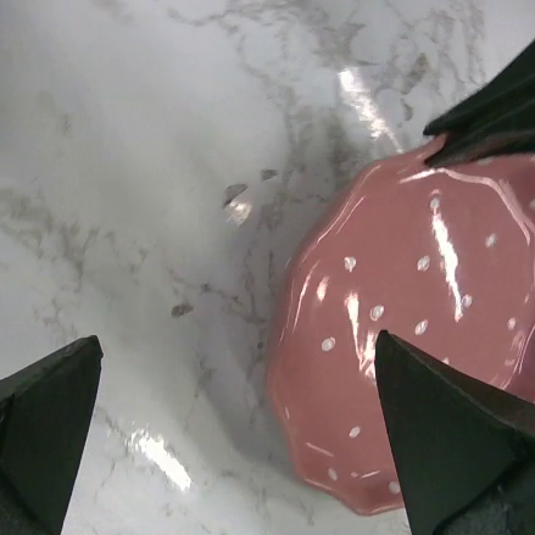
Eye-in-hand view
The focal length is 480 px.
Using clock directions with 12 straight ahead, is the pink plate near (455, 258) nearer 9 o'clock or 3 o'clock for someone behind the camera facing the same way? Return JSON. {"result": "3 o'clock"}
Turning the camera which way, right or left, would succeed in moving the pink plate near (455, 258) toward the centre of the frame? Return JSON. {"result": "right"}
